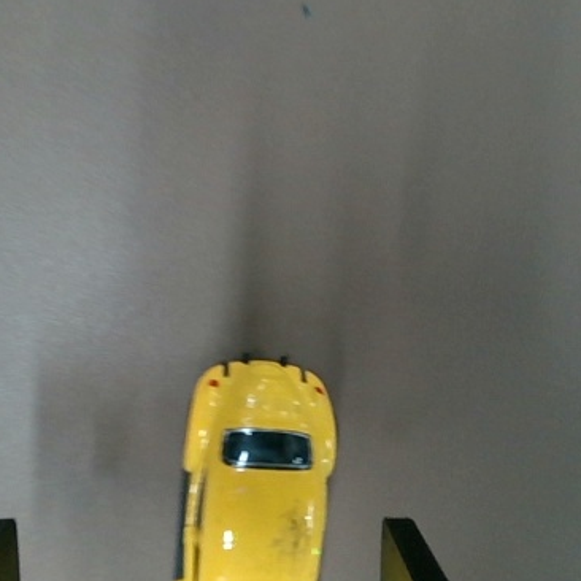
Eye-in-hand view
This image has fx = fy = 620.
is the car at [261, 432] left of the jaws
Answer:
No.
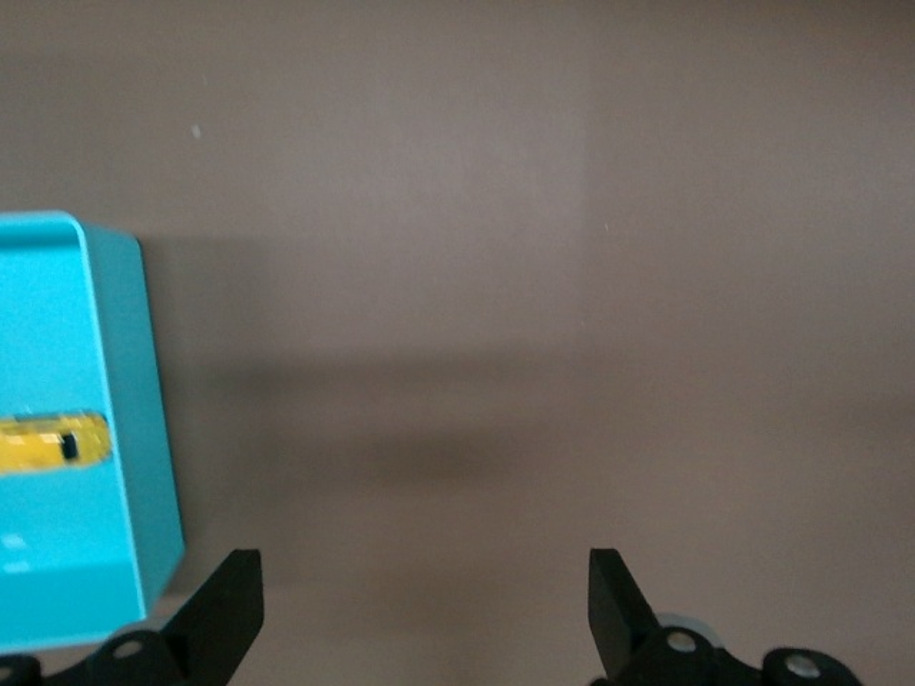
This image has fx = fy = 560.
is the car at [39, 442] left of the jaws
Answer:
Yes.
